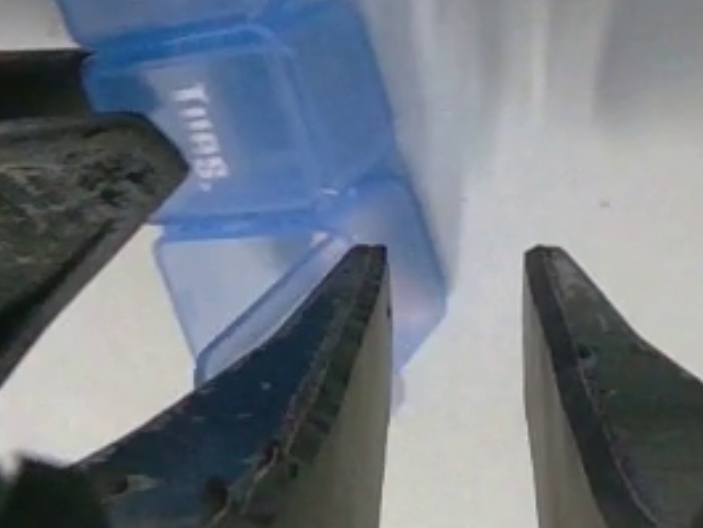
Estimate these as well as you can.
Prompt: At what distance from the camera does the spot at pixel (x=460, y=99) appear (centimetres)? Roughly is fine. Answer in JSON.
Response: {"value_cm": 17}

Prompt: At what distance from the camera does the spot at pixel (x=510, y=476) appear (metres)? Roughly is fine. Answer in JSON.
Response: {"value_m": 0.20}

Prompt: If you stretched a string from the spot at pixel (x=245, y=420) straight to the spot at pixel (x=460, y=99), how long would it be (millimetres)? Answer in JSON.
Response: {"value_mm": 86}

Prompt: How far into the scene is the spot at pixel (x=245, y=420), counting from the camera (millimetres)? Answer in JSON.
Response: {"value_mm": 92}

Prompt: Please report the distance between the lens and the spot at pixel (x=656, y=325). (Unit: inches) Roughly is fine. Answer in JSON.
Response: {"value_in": 7}

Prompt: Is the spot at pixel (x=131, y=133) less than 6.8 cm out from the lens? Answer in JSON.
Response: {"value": false}

